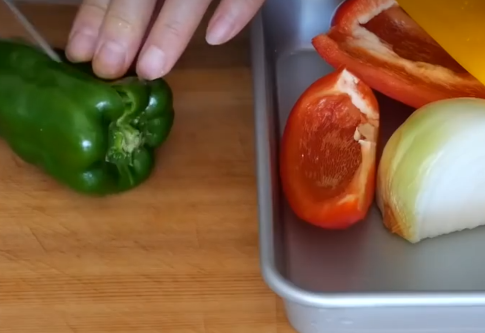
I'd like the distance from the camera to the red bell pepper located at (332, 151).
=> roughly 52.8 cm
Hey, how wide's the red bell pepper located at (332, 151)?
=> roughly 4.6 cm
how long the red bell pepper located at (332, 151) is?
=> roughly 7.8 cm
